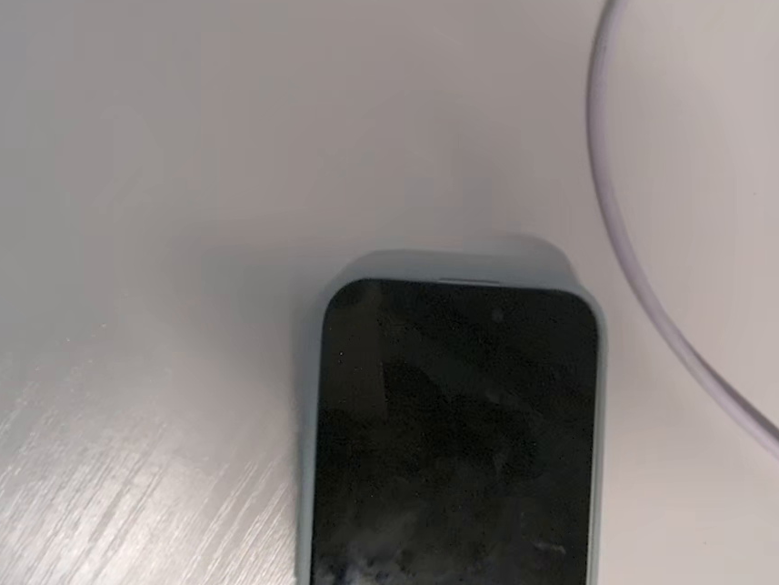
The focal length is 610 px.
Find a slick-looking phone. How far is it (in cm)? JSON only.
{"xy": [457, 439], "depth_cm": 15.0}
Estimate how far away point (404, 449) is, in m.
0.147
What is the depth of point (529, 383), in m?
0.154
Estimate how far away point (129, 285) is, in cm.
14.0
